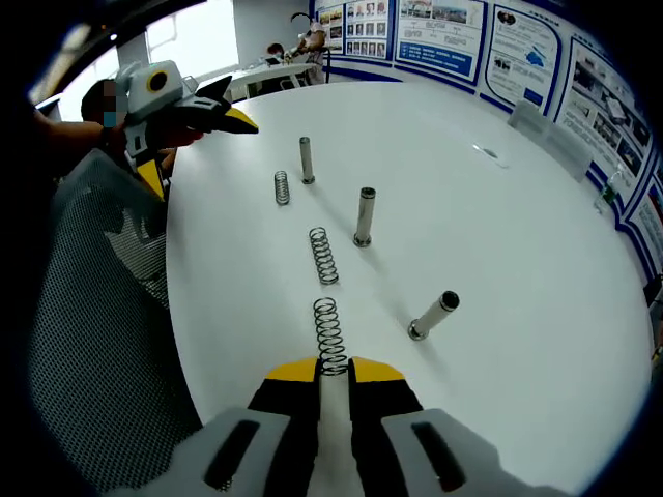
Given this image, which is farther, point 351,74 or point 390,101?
point 351,74

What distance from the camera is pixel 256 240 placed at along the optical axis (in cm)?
20.6

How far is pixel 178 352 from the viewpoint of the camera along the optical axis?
0.138 metres

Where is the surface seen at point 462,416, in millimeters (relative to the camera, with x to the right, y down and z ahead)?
(96, 122, 110)

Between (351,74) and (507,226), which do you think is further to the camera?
(351,74)

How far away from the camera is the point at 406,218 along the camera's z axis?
8.78 inches

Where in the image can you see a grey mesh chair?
(94, 312)

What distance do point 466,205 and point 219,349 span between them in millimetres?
312

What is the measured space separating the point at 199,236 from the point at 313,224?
0.429ft

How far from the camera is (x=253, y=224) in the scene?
21.9 centimetres

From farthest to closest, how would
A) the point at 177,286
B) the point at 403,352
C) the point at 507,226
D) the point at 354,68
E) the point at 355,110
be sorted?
the point at 354,68 → the point at 355,110 → the point at 507,226 → the point at 177,286 → the point at 403,352

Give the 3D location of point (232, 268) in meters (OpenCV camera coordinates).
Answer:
(-0.096, 0.012, 0.187)

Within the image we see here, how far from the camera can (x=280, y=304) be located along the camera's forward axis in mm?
168

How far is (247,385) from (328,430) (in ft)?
0.218

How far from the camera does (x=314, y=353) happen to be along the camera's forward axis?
146 mm

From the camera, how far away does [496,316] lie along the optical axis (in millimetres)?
156

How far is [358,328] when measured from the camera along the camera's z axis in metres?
0.157

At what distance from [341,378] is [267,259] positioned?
120 mm
